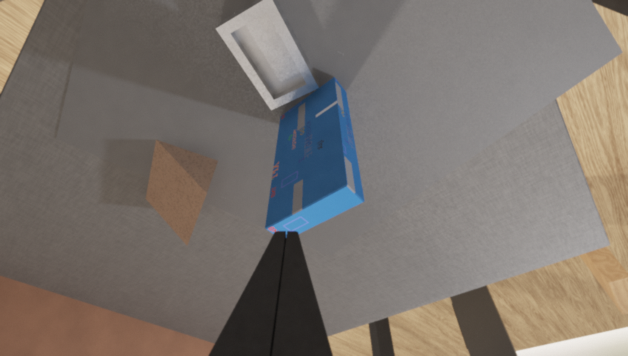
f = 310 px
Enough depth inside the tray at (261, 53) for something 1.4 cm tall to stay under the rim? No
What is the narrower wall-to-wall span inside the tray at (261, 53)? 3.5 cm
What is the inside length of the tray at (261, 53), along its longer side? 6.7 cm
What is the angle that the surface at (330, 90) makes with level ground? 90°
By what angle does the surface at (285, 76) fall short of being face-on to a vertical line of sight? 0°
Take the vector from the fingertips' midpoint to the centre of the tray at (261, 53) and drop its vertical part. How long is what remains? 2.5 cm
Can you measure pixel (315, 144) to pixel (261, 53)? 10.2 cm
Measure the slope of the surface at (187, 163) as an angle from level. 90°
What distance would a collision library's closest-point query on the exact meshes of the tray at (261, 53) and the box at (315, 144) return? 0.7 cm
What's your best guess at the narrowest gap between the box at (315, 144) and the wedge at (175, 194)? 10.0 cm
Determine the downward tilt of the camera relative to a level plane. 47°
